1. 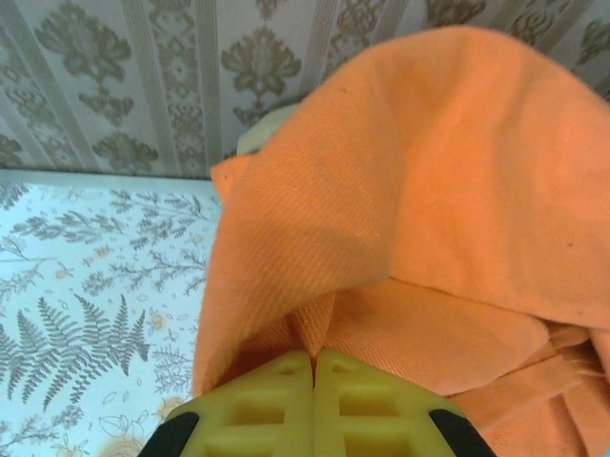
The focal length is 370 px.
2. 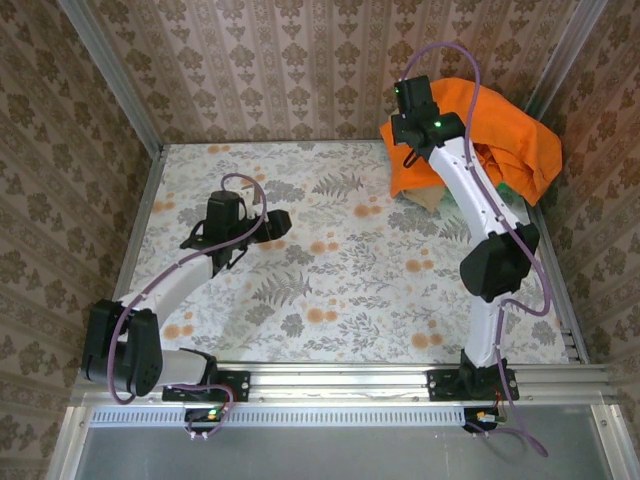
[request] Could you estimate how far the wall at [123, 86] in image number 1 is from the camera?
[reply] 0.332 meters
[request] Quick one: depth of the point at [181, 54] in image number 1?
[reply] 0.307 meters
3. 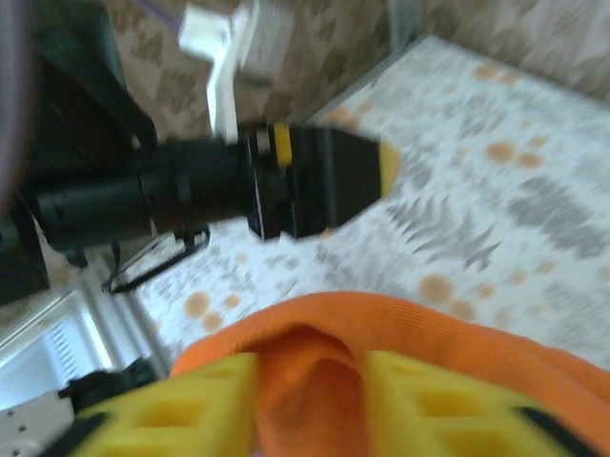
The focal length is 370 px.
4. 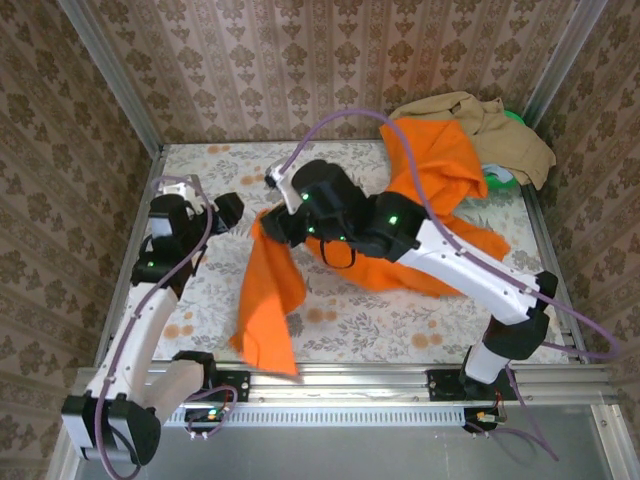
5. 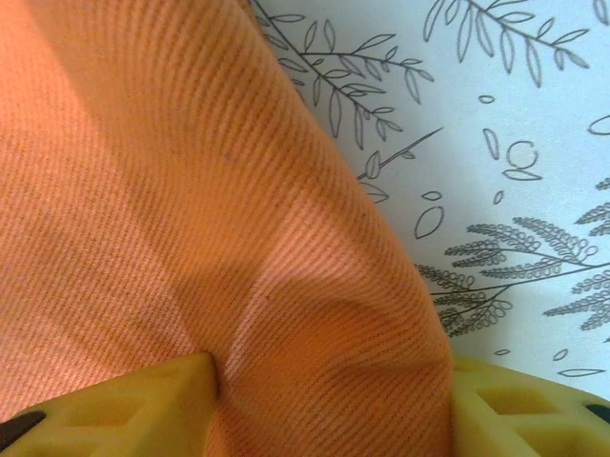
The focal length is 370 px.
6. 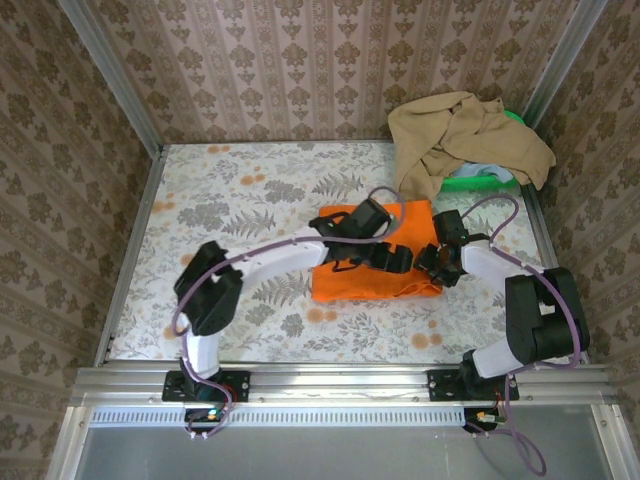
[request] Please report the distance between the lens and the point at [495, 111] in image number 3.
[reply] 0.583 meters
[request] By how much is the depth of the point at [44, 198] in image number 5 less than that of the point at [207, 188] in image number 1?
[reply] 0.349 meters
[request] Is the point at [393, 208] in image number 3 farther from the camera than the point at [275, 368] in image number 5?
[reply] Yep
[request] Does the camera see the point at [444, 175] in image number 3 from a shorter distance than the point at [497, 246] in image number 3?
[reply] Nope
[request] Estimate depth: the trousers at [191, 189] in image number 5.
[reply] 0.081 meters
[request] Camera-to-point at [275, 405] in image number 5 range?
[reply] 0.082 meters
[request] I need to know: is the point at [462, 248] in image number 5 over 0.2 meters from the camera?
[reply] Nope
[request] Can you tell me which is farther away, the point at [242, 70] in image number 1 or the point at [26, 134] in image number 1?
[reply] The point at [26, 134] in image number 1
